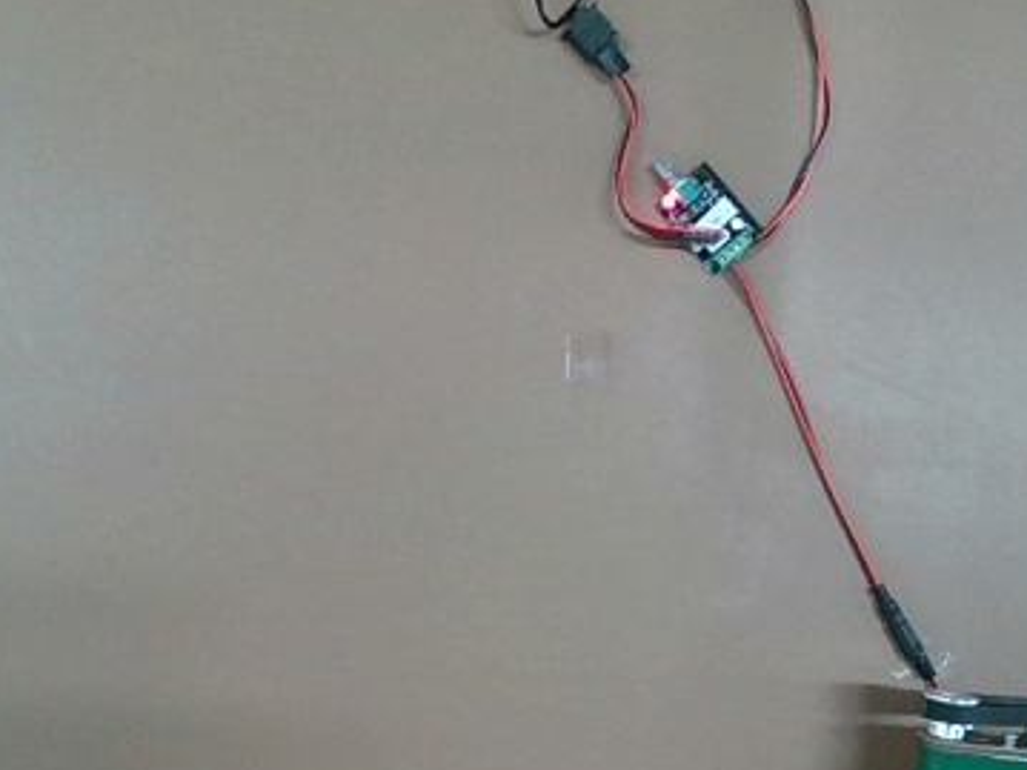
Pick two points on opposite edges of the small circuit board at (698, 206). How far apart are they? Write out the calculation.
Real span: about 5.9 cm
Edge pixels: (668, 170), (740, 256)
Apparent span = sqrt((740 - 668)^2 + (256 - 170)^2) = 112 px
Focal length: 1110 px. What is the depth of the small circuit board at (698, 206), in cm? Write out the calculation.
Distance from the camera = focal length * real span / apparent span = 1110 * 5.9 / 112 = 58.5 cm
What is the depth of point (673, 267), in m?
0.590
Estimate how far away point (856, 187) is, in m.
0.591
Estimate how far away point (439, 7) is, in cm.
57.1
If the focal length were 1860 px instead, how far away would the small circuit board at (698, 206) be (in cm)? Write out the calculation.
Distance from the camera = focal length * real span / apparent span = 1860 * 5.9 / 112 = 98.0 cm
